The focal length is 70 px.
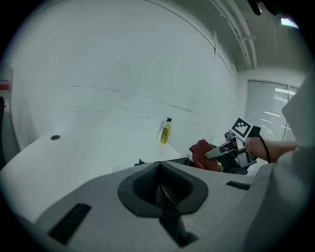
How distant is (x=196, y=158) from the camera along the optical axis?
0.847ft

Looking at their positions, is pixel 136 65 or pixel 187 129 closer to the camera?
pixel 136 65

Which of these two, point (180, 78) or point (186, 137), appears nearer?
point (180, 78)

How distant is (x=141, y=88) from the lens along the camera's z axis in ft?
1.565

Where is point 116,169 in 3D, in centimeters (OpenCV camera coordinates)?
(-16.8, 17.5, 24.8)

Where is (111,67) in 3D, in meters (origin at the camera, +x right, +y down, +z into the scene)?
(-0.295, -0.365, 0.356)

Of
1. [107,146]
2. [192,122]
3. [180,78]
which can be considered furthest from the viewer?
[192,122]

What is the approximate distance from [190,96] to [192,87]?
0.105 meters

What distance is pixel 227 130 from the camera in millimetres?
1483

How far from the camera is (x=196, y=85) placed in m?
0.674

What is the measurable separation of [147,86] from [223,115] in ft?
4.749

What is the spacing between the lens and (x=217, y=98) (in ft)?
2.980

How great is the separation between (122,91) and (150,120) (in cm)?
28.6

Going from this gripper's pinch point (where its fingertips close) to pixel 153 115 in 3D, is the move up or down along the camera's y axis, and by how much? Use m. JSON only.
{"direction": "up", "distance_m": 0.129}

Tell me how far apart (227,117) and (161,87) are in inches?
64.38

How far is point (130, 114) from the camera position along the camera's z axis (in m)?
0.494

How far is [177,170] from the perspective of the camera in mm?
75

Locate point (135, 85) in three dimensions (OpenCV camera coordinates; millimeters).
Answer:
(-151, -272, 454)

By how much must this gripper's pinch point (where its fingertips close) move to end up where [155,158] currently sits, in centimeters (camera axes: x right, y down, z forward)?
(-2.4, 12.7, 28.2)

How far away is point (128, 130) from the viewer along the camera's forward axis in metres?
0.517

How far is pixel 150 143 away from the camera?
544 millimetres

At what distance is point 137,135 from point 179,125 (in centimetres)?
40.9

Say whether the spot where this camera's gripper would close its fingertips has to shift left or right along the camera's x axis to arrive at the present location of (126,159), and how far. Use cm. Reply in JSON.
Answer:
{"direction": "left", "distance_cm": 15.8}

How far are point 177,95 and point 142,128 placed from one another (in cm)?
40.7

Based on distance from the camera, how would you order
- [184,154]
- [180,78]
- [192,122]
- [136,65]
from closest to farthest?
[136,65]
[180,78]
[192,122]
[184,154]

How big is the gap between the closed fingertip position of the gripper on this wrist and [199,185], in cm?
7.0
